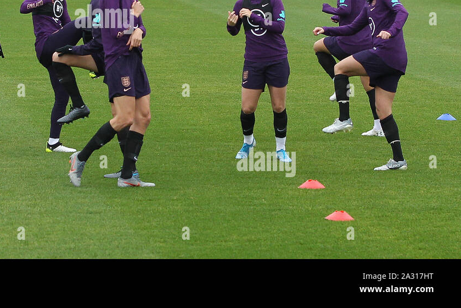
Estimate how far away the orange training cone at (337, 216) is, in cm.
1418.7
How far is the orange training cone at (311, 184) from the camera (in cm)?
1628.1
